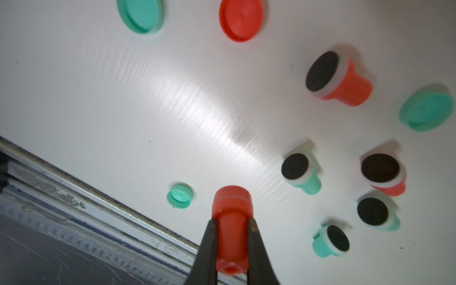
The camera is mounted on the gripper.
Does the green cap @ (179, 196) have a width larger than 1 centimeter?
(A) Yes
(B) No
A
How long would a straight line from the red cap @ (241, 13) to the green cap @ (179, 196) be?
(A) 64.4 centimeters
(B) 32.5 centimeters
(C) 16.4 centimeters
(D) 8.3 centimeters
C
Quick one: depth of the red cap @ (241, 13)?
(A) 3.4 centimeters
(B) 16.3 centimeters
(C) 9.7 centimeters
(D) 5.8 centimeters
C
